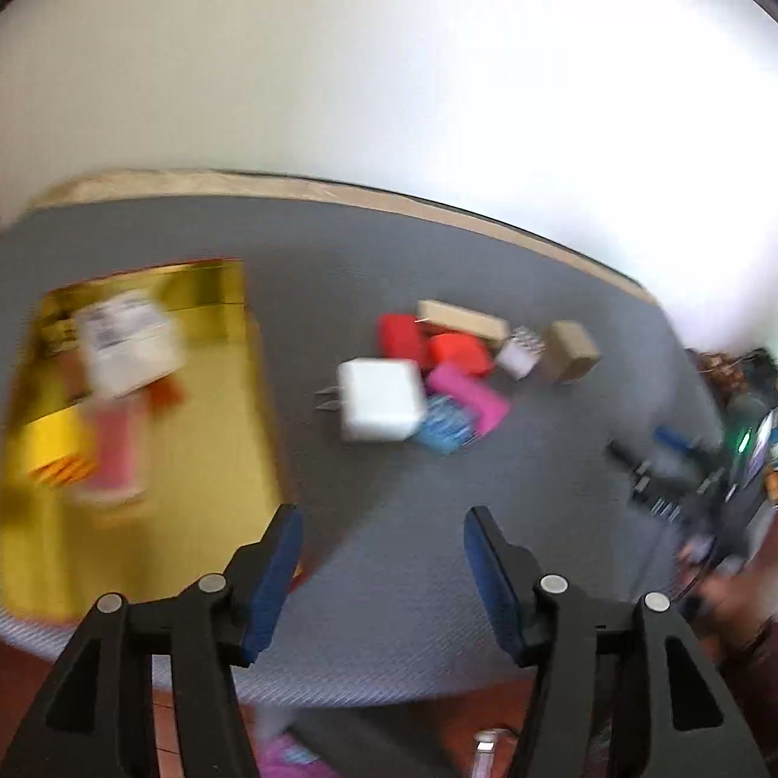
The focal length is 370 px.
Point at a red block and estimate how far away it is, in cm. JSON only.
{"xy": [400, 336], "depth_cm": 31.8}
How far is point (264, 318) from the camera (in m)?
0.313
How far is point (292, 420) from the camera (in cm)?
26.9
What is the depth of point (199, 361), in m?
0.270
